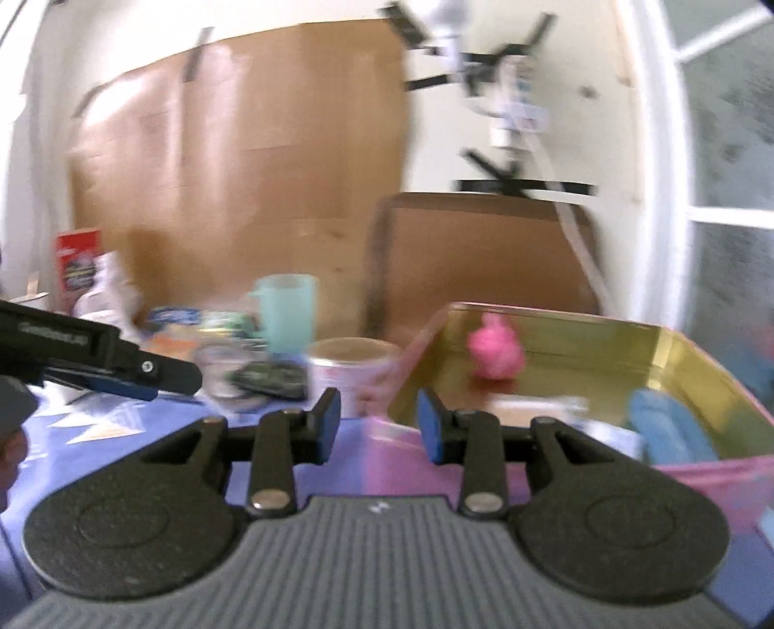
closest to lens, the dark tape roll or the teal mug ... the dark tape roll
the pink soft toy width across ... 5.8 centimeters
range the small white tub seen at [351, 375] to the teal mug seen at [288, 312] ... 21.3 centimeters
